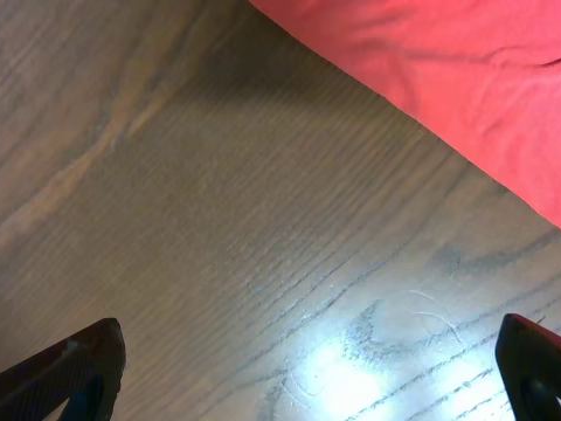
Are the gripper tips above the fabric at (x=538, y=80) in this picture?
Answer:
No.
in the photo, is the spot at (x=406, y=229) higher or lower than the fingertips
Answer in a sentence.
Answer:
The spot at (x=406, y=229) is higher in the photo.
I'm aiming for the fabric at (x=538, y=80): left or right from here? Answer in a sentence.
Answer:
Pretty sure it's right.
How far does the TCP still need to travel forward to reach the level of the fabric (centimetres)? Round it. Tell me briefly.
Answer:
15 cm or so.
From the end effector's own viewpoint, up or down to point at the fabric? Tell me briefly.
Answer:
Up, in the camera frame.
